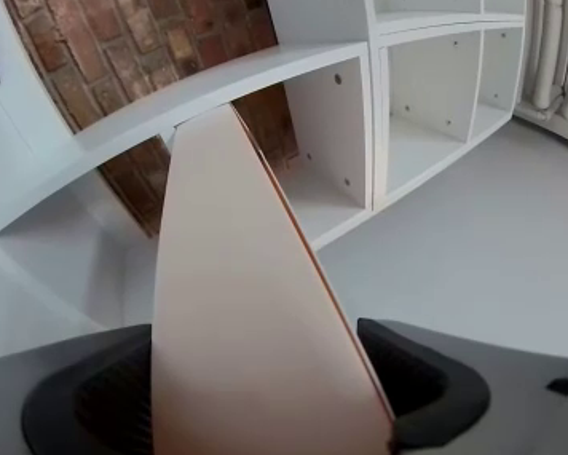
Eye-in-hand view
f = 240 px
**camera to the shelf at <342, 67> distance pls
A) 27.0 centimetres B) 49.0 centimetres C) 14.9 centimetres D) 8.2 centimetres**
A)

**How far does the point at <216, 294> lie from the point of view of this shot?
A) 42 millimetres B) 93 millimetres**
B)

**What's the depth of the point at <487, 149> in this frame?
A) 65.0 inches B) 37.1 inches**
B)

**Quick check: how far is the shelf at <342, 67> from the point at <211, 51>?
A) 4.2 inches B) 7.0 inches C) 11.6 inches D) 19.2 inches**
C)

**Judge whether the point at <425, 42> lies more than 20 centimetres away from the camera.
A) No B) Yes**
B)

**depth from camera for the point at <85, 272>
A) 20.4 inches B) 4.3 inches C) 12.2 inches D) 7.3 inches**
C)

